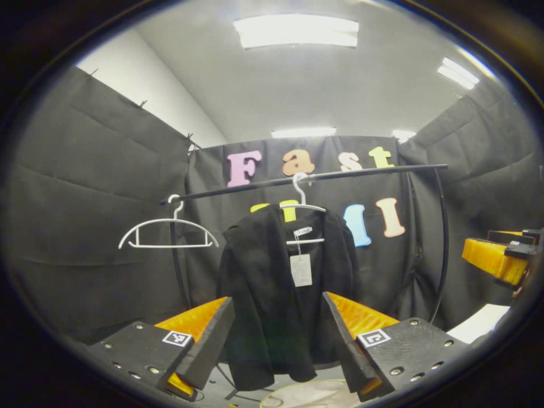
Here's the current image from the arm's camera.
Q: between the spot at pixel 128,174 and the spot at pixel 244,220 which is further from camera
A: spot at pixel 128,174
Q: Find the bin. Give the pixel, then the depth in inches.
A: bin not visible
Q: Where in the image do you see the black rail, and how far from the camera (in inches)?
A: 311,177, 19.6 inches
